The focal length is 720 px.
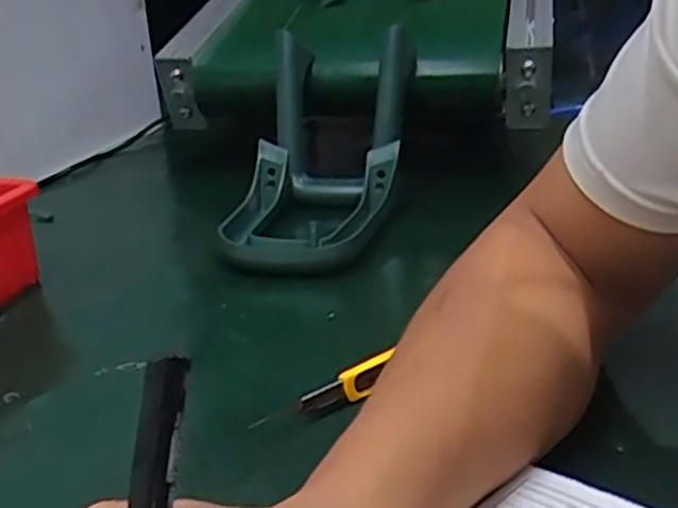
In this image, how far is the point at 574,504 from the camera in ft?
0.88

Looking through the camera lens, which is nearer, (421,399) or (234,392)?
(421,399)

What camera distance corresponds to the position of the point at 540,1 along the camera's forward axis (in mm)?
712

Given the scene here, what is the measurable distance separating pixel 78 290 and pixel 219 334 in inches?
5.85

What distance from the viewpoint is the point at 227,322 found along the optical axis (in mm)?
456

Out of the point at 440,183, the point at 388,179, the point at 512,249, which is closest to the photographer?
the point at 512,249

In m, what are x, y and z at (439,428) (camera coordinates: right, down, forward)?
(0.036, 0.063, 0.258)

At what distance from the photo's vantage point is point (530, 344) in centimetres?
30.0

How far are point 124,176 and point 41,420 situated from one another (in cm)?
51.3

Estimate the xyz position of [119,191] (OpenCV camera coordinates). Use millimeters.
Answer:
(-241, -68, 789)

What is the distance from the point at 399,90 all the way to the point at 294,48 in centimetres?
11.2

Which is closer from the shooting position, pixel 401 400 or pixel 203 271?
pixel 401 400

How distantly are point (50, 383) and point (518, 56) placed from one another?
0.48 metres

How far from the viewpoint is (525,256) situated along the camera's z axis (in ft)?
1.07

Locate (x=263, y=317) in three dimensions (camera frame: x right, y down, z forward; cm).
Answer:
(-4.9, 4.1, 46.9)

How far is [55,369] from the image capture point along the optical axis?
1.335 ft

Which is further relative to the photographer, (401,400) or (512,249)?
(512,249)

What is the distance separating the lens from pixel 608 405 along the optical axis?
13.17 inches

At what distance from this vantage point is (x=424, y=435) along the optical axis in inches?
9.96

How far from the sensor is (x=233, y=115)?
780 mm

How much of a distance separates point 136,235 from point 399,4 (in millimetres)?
408

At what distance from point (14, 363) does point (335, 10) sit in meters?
0.54

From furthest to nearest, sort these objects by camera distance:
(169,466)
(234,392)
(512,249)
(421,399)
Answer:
(234,392)
(512,249)
(421,399)
(169,466)
